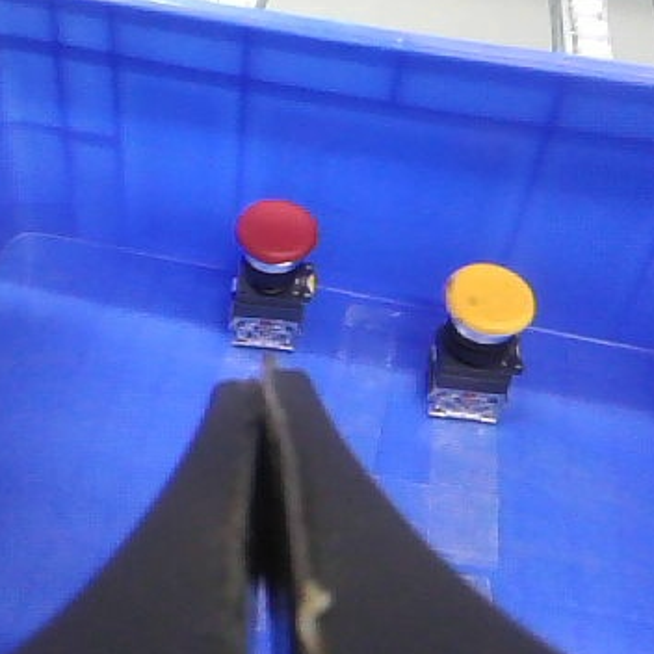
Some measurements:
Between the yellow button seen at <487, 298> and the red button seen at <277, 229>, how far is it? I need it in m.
0.099 metres
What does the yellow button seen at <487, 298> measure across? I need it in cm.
3.8 centimetres
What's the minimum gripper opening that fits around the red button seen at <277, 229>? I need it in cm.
3.7 centimetres
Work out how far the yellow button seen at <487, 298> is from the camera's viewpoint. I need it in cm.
40.2 centimetres
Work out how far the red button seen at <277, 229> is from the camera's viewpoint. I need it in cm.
42.8 centimetres
